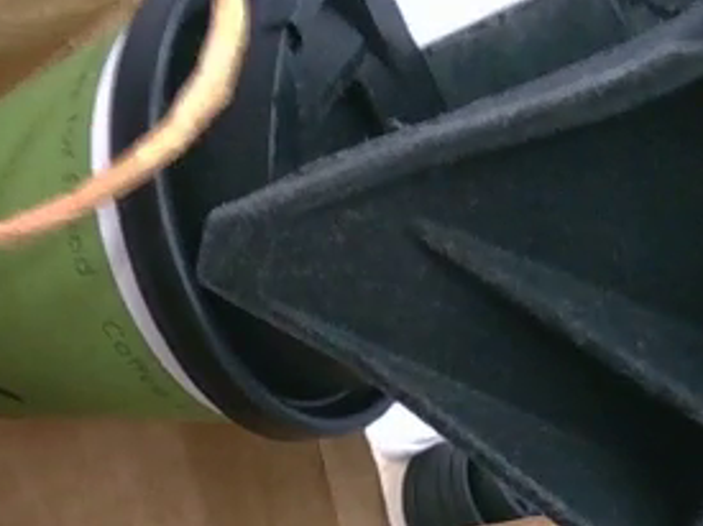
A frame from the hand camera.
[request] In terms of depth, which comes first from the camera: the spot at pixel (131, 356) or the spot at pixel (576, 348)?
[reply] the spot at pixel (576, 348)
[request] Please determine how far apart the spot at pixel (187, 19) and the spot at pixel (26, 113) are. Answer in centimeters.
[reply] 3.4 centimetres
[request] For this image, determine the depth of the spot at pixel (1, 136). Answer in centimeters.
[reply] 19.2 centimetres
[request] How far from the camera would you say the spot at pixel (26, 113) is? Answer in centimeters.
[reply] 19.0 centimetres
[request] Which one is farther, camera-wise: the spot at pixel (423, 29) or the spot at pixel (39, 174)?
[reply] the spot at pixel (423, 29)
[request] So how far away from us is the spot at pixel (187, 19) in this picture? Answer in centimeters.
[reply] 18.0 centimetres
